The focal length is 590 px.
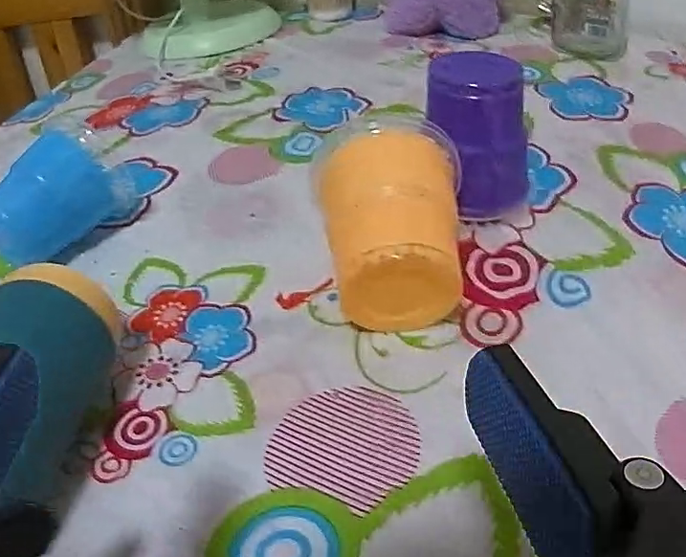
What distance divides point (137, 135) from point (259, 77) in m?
0.135

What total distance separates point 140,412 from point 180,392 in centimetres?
1.9

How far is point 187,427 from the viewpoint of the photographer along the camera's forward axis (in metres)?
0.229

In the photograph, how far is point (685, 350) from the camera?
0.235 m

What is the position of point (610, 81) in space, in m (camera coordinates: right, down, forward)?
(0.237, -0.158, 0.452)

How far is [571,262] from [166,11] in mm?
671

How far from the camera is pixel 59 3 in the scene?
714mm

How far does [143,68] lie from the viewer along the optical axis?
56.6cm

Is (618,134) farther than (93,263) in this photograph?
Yes

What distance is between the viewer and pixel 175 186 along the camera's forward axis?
0.374 metres

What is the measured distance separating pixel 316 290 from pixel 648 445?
0.170m

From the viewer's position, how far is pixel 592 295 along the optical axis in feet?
0.883

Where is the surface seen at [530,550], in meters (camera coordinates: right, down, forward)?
(0.066, 0.094, 0.180)

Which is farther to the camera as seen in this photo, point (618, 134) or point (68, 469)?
point (618, 134)

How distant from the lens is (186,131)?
438mm

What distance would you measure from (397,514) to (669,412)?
0.118 meters

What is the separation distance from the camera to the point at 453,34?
558mm

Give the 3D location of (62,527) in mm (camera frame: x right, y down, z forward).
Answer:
(-100, 99, 191)

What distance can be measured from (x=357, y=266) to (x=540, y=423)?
0.477 feet

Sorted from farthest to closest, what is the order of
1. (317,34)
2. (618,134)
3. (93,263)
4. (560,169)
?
(317,34) > (618,134) > (560,169) > (93,263)

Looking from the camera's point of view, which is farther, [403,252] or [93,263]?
[93,263]

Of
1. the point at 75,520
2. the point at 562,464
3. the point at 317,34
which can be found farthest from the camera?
the point at 317,34

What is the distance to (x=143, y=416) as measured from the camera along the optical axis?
233mm
